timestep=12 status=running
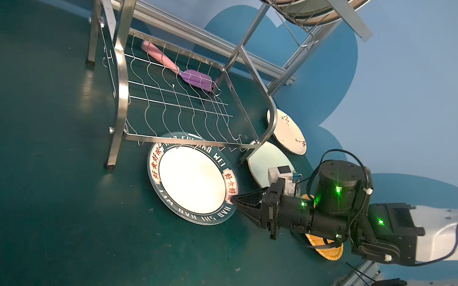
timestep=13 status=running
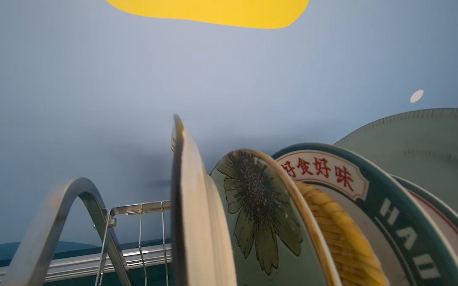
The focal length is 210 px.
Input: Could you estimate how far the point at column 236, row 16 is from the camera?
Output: approximately 28.9 centimeters
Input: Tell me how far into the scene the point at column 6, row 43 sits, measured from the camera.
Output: approximately 23.3 centimeters
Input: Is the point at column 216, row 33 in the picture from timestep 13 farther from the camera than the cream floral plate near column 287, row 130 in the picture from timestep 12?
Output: no
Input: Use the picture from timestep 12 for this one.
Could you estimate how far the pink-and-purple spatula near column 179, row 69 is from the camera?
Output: approximately 57.5 centimeters
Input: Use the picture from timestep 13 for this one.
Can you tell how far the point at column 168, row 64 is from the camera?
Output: approximately 29.1 centimeters
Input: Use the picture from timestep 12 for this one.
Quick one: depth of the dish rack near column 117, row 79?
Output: approximately 25.3 centimeters
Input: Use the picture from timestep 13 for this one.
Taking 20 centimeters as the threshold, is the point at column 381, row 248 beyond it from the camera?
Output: no
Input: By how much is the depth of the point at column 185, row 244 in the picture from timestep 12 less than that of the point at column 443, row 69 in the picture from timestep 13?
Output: 11.9 centimeters
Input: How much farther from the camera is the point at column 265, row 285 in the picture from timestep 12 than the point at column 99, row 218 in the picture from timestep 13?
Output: 18.2 centimeters
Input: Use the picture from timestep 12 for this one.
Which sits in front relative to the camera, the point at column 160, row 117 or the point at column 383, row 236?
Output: the point at column 383, row 236
